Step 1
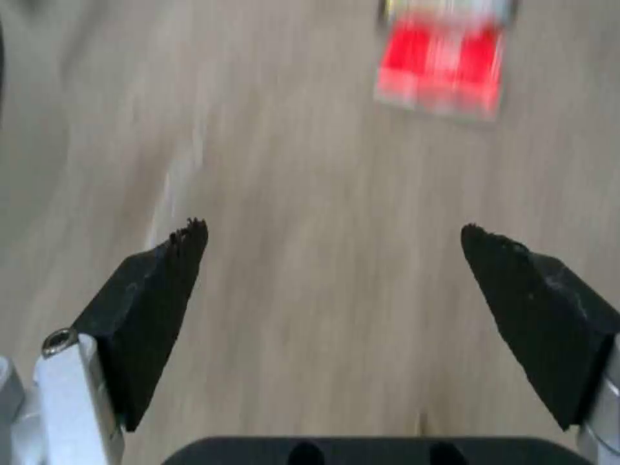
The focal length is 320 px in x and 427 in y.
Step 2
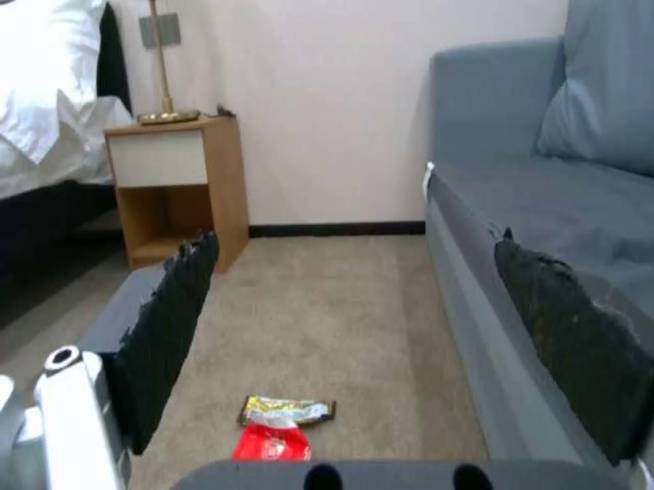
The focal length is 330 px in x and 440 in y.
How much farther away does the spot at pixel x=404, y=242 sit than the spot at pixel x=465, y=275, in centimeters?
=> 77.5 cm
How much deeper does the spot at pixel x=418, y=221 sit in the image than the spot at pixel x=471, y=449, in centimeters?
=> 84.6 cm
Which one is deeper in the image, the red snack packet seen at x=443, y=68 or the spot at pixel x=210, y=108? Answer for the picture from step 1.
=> the spot at pixel x=210, y=108
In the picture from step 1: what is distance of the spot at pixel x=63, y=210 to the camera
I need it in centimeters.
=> 49.1 cm
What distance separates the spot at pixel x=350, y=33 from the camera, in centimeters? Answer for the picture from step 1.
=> 50.0 cm
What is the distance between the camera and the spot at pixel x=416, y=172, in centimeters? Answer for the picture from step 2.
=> 144.5 cm
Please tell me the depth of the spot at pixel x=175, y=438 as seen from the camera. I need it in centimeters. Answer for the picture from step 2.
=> 69.5 cm
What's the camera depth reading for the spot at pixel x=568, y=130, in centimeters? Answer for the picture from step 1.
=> 40.1 cm
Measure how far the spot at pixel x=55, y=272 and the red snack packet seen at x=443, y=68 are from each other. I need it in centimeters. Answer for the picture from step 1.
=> 60.1 cm
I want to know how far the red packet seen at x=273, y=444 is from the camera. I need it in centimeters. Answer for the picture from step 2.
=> 63.2 cm
